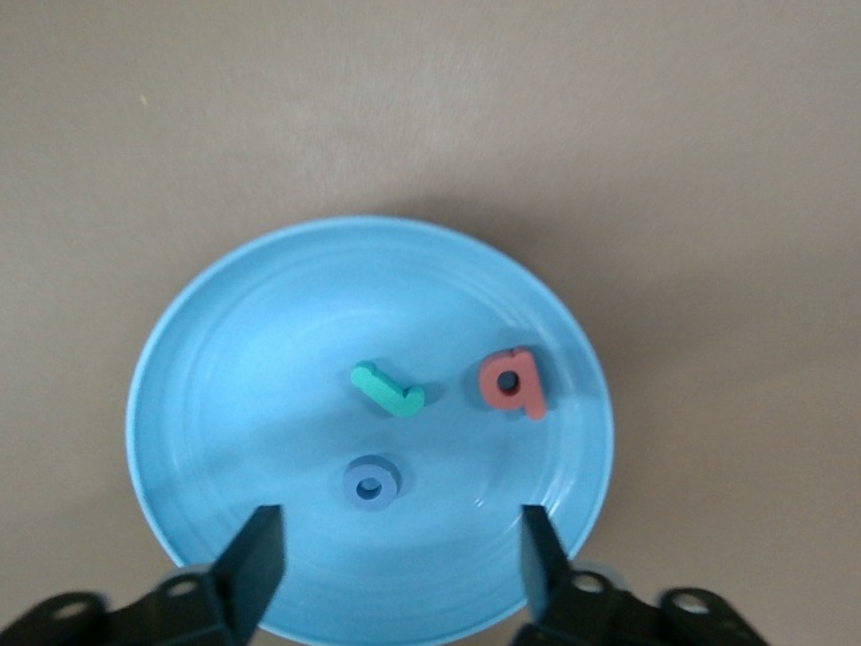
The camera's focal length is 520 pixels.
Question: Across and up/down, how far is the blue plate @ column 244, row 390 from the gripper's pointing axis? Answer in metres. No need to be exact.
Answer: left: 0.07m, up: 0.03m

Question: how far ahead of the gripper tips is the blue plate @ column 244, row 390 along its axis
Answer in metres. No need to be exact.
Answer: 0.06m

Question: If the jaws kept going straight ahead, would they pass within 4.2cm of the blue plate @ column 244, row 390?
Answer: no

